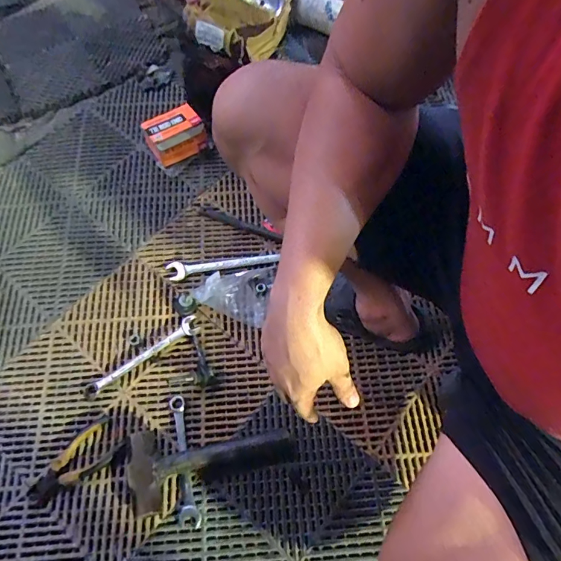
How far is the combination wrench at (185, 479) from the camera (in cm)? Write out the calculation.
Edge pixels: (183, 397), (195, 529)
Real size across the view ≈ 22.0 cm
Size in the image = √((195 - 183)² + (529 - 397)²) = 133 px
Focal length ≈ 420 px
Depth = focal length · real size / size in the image = 420 · 22.0 / 133 = 69.5 cm
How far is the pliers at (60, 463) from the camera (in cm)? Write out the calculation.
Edge pixels: (35, 504), (121, 443)
Real size across the view ≈ 17.1 cm
Size in the image = √((121 - 35)² + (504 - 443)²) = 105 px
Depth = focal length · real size / size in the image = 420 · 17.1 / 105 = 68.4 cm
